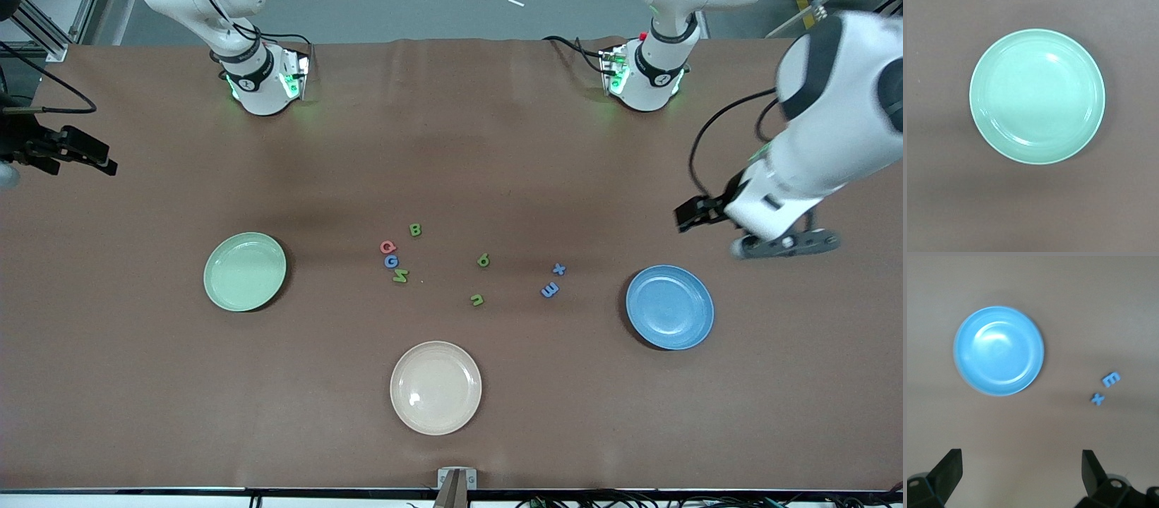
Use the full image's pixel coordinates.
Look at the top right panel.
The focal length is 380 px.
I'm curious how wide the pale green plate located at (1037, 98) is.
(A) 0.330 metres
(B) 0.199 metres

B

What's the camera depth reading for the pale green plate located at (1037, 98)?
(A) 0.407 metres
(B) 0.288 metres
(C) 0.575 metres

C

